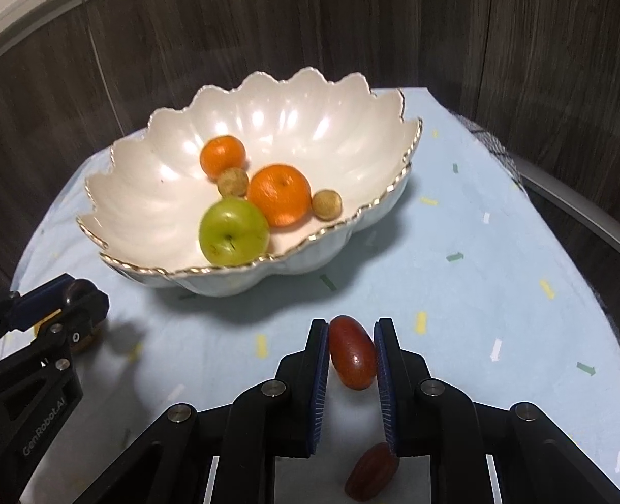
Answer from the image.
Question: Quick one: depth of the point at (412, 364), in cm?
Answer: 8.5 cm

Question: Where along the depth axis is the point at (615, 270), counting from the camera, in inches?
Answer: 10.8 in

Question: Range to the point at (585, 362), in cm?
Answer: 12.7 cm

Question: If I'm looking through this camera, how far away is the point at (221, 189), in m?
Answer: 0.257 m

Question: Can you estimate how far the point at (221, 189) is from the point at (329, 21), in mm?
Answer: 499 mm

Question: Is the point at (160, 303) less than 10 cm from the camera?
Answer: no

